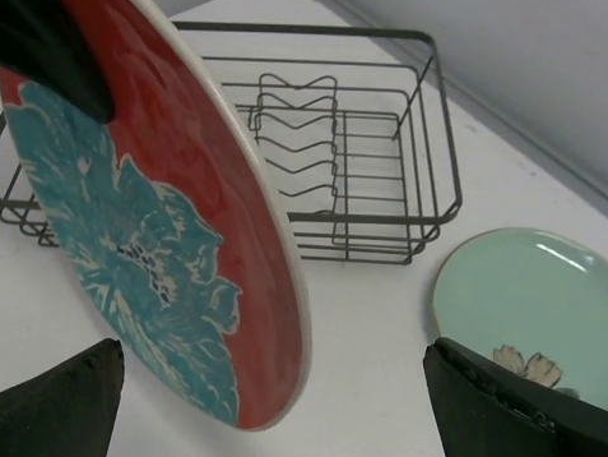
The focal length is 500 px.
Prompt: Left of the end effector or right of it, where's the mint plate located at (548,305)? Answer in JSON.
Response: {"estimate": "right"}

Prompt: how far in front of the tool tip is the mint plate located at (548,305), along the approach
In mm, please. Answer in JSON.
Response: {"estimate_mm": 202}

